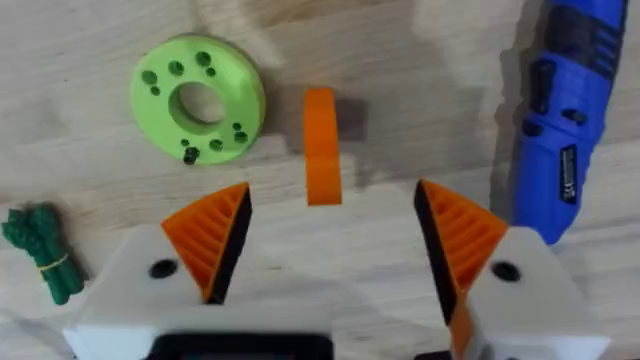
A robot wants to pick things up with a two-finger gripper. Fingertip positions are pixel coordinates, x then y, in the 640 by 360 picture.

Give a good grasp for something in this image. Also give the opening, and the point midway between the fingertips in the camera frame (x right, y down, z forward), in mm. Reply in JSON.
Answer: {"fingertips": [[133, 45], [201, 97]], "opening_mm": 53, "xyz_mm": [-106, -70, 250]}

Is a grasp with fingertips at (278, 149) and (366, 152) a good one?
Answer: Yes

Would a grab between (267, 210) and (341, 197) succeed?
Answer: No

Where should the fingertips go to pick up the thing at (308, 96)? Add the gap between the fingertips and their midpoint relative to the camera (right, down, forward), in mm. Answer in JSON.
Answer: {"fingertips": [[287, 152], [355, 146]], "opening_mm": 41, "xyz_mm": [-2, -15, 220]}

